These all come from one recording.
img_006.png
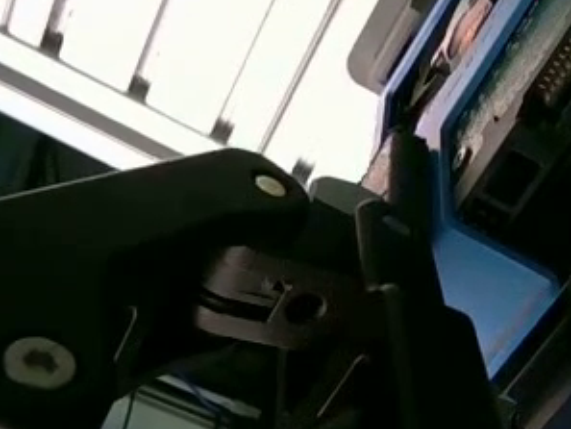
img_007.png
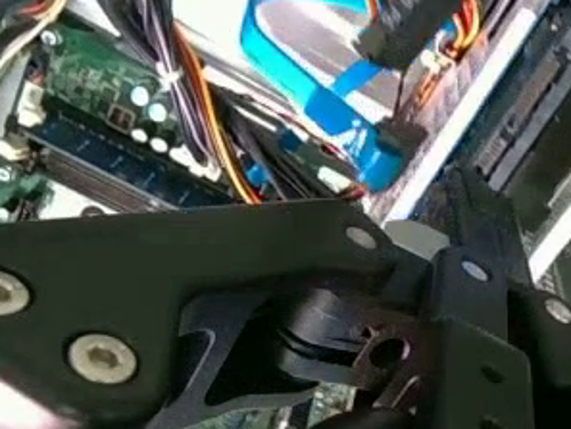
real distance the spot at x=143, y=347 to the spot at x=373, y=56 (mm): 84
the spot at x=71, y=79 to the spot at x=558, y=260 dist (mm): 228
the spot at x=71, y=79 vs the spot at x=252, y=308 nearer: spot at x=252, y=308
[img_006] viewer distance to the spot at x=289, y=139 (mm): 354
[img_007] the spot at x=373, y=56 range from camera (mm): 146
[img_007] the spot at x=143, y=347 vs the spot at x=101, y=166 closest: spot at x=143, y=347
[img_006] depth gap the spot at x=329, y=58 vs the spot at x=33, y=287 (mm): 249
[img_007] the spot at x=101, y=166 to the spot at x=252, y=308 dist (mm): 248
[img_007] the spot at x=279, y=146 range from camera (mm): 302
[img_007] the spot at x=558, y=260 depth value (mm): 328
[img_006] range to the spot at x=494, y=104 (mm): 136
